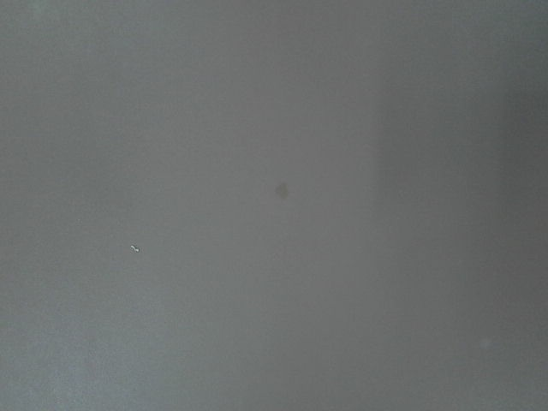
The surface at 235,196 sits 0.32m from the camera.
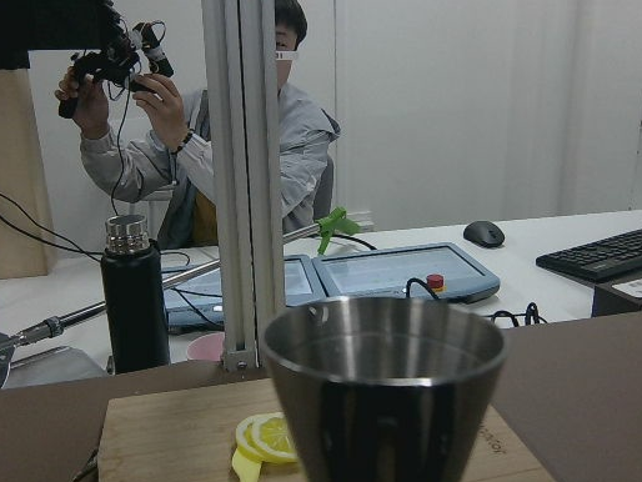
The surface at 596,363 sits 0.60m from the camera.
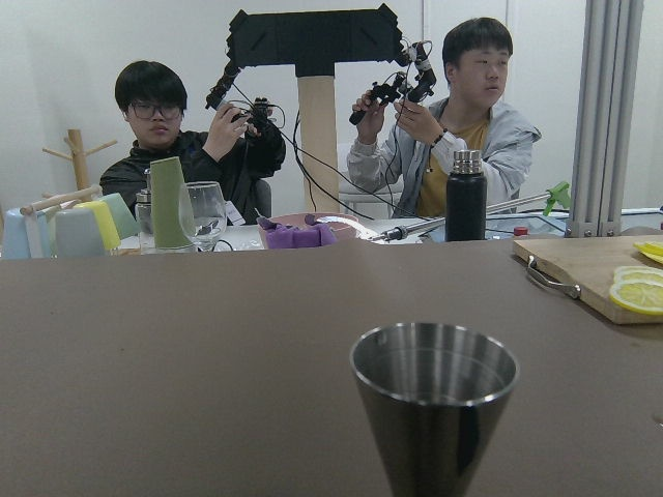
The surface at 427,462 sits 0.13m from the camera.
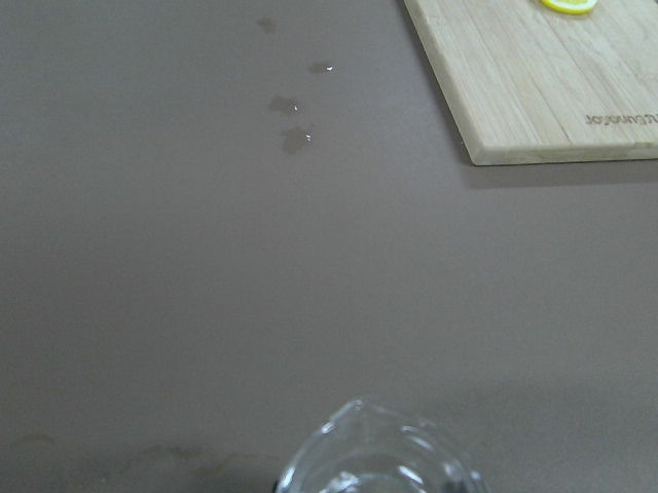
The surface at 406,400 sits 0.22m from the camera.
